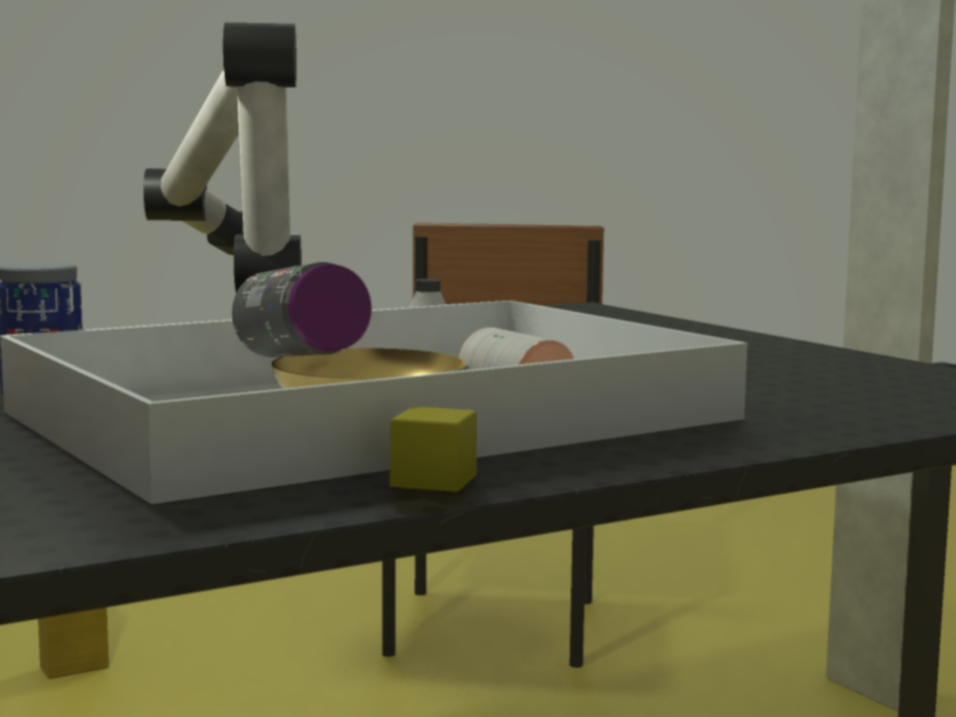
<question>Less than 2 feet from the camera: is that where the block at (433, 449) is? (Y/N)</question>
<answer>N.</answer>
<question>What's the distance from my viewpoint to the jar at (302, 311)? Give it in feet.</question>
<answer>4.0</answer>
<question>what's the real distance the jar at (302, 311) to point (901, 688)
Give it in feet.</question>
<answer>5.3</answer>
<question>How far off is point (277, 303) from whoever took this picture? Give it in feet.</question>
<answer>4.1</answer>
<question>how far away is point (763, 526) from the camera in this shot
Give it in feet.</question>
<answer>12.2</answer>
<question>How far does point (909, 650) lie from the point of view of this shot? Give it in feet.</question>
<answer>7.9</answer>
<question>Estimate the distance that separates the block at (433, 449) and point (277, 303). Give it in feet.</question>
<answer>0.9</answer>
